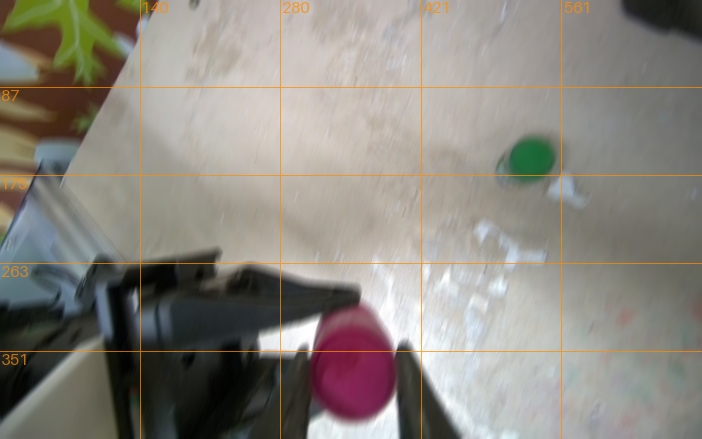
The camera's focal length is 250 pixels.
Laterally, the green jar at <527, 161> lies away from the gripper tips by 5.5 inches to the right.
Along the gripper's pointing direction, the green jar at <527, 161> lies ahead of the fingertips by 5.2 inches.
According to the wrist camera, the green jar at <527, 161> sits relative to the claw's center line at 1.5 inches up.
